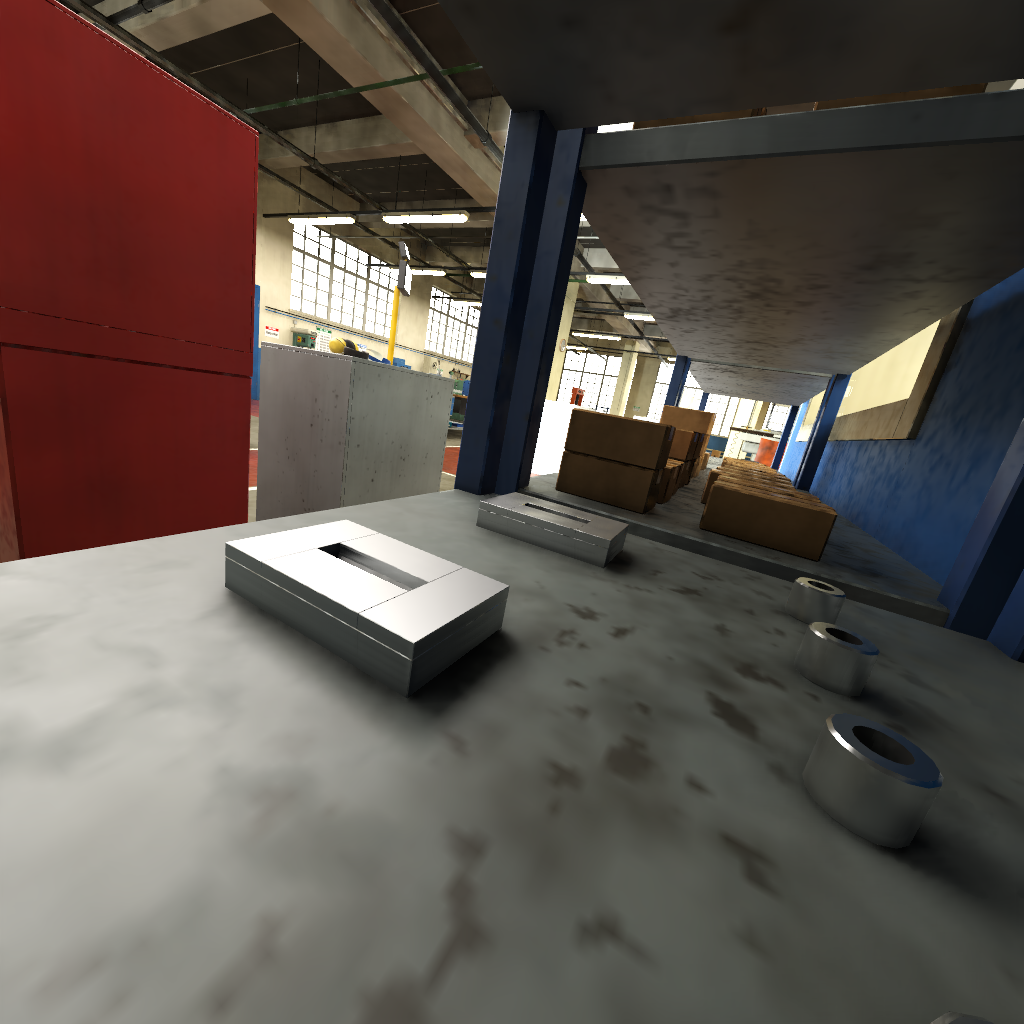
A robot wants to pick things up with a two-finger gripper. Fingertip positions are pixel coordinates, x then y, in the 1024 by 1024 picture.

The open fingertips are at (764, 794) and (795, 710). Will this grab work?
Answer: No

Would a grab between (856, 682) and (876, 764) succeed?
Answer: No

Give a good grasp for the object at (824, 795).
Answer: [[769, 735], [977, 868]]

